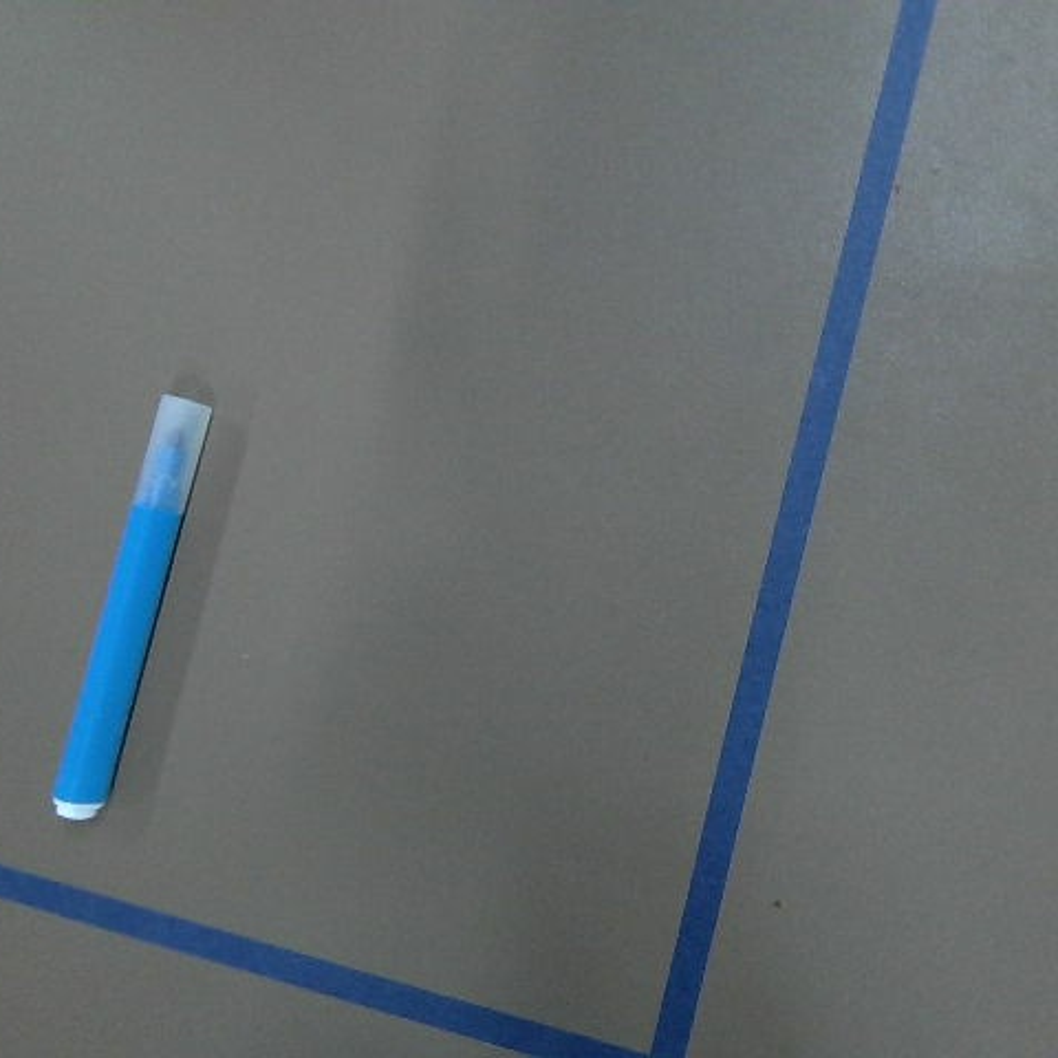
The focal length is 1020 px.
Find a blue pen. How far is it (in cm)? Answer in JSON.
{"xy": [184, 419], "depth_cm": 31.6}
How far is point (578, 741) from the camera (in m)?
0.305
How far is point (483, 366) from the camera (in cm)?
31.6
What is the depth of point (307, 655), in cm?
31.6
